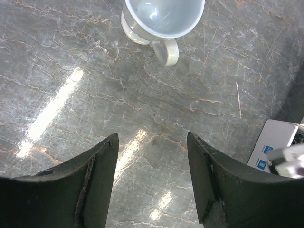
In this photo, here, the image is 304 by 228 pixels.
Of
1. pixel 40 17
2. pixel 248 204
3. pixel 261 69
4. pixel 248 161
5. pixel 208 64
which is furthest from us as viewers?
pixel 248 161

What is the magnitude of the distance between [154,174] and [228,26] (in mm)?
281

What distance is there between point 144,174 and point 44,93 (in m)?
0.192

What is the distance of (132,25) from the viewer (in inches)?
8.05

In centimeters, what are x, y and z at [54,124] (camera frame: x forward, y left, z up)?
(25.5, 13.8, -1.3)

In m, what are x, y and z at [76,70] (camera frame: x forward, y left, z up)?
(0.253, 0.107, 0.060)

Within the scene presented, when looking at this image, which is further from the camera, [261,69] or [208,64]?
[261,69]

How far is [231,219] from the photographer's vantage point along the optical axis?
2.73 inches

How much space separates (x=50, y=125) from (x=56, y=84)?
0.186ft

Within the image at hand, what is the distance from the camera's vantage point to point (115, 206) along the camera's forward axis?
30.2 centimetres

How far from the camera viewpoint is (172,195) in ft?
1.090

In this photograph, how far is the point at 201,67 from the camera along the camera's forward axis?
31.1cm

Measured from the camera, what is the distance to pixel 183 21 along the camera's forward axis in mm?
205

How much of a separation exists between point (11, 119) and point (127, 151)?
16.2 centimetres

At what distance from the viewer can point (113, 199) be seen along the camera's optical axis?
11.76 inches

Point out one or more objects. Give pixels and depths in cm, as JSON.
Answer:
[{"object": "cup", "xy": [161, 19], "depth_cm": 25.2}]

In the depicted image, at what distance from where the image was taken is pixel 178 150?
32.1 centimetres

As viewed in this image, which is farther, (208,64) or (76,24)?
(208,64)
